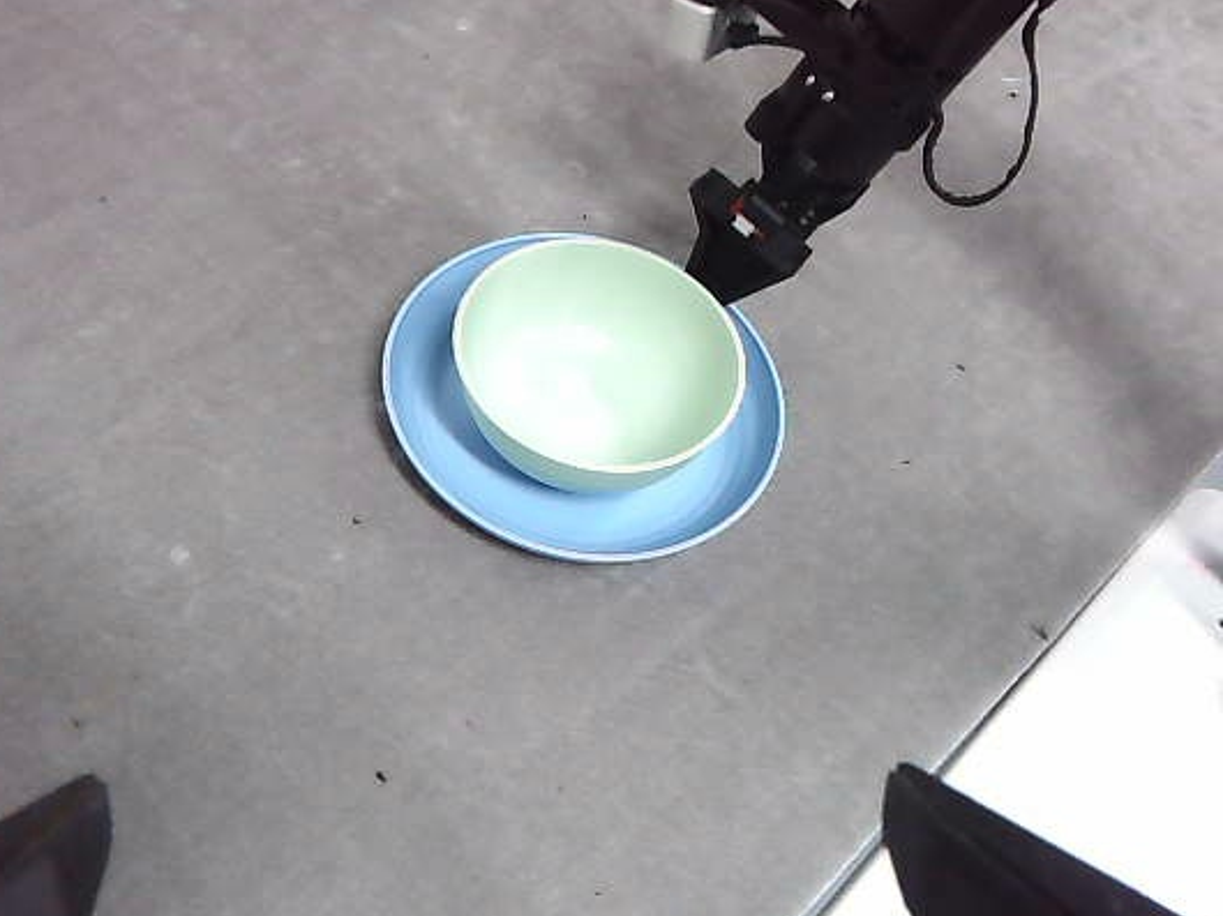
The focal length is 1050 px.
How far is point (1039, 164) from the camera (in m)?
0.68
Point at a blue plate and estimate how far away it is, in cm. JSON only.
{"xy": [651, 522], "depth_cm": 50.4}
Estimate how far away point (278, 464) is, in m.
0.50
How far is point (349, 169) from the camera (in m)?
0.60
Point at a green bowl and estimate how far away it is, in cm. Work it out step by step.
Position in the image: (601, 361)
Endpoints: (540, 244), (657, 477)
Size in pixels = sqrt((657 - 540)**2 + (477 - 244)**2) = 261 px
Real size ~ 13.1 cm
Distance from the camera = focal length * real size / size in pixels = 1050 * 13.1 / 261 = 52.7 cm
